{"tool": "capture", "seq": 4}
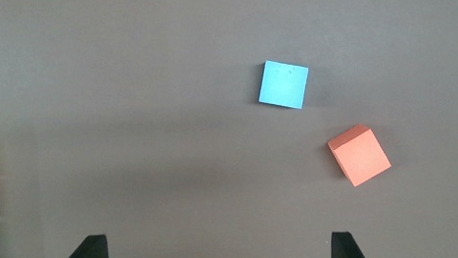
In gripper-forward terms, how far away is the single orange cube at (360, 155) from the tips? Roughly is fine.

Around 37 centimeters

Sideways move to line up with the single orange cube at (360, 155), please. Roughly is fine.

18 centimeters to the right

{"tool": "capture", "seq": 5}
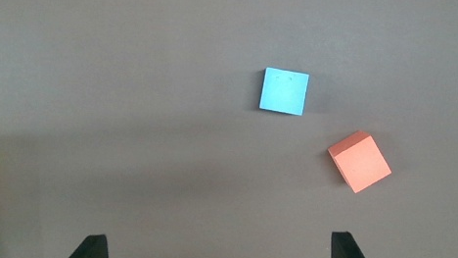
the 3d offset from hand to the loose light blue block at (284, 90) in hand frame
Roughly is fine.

7 centimeters to the right, 3 centimeters up and 38 centimeters forward

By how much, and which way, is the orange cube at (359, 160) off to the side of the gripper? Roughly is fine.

18 centimeters to the right

